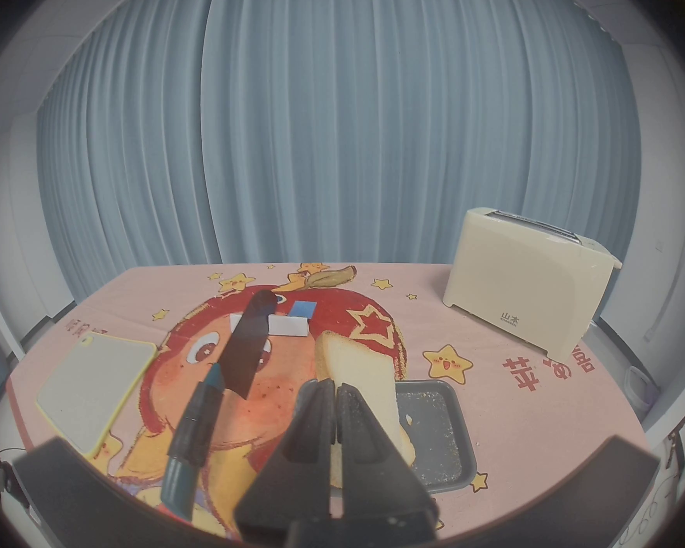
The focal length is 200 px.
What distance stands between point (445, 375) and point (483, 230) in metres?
0.19

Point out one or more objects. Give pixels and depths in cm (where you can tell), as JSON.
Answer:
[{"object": "grey tray", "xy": [441, 441], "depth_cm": 13.4}, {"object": "knife", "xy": [215, 387], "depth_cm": 12.9}, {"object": "cream toaster", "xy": [527, 282]}, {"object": "bread slice", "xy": [364, 369], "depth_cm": 10.7}]

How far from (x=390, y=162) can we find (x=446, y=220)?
0.39 meters

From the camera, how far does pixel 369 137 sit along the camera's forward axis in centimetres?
74.7

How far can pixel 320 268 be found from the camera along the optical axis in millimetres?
453

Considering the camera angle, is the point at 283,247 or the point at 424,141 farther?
the point at 283,247

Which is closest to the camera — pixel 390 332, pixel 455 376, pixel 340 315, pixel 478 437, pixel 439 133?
pixel 478 437

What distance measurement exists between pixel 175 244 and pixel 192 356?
1.17 meters

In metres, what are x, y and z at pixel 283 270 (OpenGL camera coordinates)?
(-0.133, 0.008, -0.448)

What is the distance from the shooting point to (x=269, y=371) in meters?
0.21

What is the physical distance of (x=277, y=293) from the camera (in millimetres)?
363

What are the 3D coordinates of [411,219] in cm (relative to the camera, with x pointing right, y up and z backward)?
(32.3, 25.8, -90.5)

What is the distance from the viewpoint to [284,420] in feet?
0.52

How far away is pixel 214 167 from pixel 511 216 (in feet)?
3.58

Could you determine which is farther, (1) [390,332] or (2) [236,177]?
(2) [236,177]

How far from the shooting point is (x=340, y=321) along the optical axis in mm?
294

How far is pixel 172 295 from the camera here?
0.35 metres

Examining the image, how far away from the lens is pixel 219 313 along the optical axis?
305mm
